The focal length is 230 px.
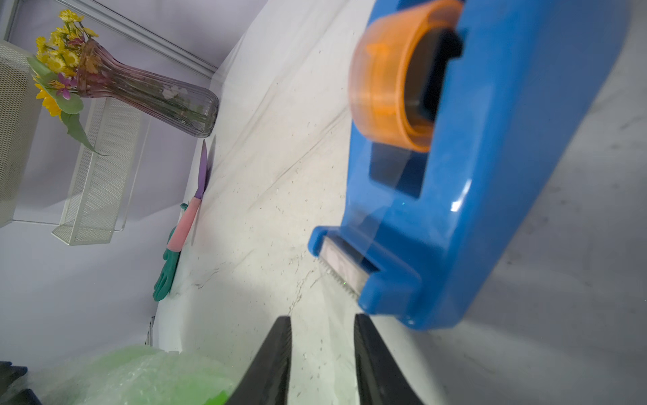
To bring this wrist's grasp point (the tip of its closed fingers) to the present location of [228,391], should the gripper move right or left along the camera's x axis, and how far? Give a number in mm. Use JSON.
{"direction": "left", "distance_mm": 66}

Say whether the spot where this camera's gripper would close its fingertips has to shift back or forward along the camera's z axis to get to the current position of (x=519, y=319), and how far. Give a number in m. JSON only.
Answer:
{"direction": "back", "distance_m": 0.024}

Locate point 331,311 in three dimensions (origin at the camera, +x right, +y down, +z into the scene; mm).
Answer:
(7, 62, 134)

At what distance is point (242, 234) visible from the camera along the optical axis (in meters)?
0.26

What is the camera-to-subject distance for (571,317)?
6.3cm

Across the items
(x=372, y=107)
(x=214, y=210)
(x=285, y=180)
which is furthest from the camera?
(x=214, y=210)

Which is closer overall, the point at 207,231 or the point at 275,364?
the point at 275,364

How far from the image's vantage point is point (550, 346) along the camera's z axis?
2.58 inches

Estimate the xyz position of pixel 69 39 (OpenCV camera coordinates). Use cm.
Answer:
(-42.1, -24.9, 38.0)

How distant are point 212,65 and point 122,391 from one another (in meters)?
0.75

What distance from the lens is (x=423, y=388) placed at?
0.09 metres

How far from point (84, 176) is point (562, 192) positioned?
81.0 centimetres

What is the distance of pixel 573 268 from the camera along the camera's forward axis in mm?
64

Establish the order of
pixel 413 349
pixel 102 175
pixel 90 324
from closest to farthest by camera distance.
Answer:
pixel 413 349, pixel 102 175, pixel 90 324

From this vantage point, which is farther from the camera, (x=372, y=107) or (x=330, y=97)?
(x=330, y=97)

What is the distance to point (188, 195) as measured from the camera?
622 millimetres

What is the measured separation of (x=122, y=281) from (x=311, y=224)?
76.7cm

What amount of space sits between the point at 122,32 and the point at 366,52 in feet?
2.63

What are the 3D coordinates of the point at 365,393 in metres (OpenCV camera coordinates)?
(0.016, 0.063, 0.078)

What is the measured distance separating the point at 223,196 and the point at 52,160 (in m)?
0.52

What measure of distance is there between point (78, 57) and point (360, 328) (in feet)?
1.92

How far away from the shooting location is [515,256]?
0.07 m

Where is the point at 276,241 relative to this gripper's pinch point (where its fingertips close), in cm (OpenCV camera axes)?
(-3.8, -1.6, 10.0)

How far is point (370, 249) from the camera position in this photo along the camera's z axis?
0.258 feet

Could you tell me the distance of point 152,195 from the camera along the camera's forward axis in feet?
2.15

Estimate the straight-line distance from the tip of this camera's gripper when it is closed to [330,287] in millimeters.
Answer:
44
